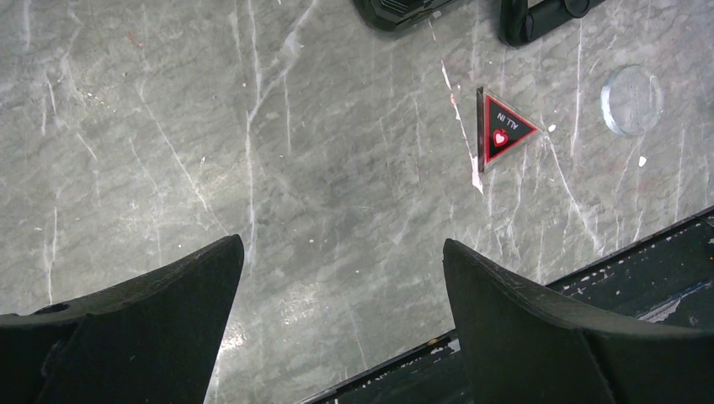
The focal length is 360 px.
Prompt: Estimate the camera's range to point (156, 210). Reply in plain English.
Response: Point (156, 210) has a depth from the camera of 257 millimetres.

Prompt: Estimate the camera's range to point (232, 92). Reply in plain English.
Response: Point (232, 92) has a depth from the camera of 264 millimetres.

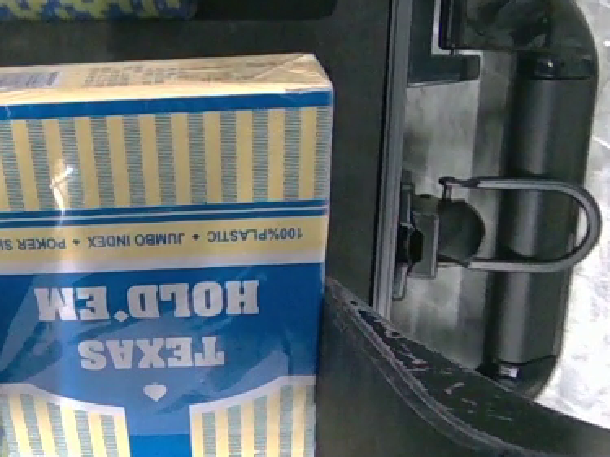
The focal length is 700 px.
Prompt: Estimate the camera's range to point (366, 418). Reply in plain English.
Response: Point (366, 418) has a depth from the camera of 102 millimetres.

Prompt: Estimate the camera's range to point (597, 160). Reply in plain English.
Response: Point (597, 160) has a depth from the camera of 239 millimetres.

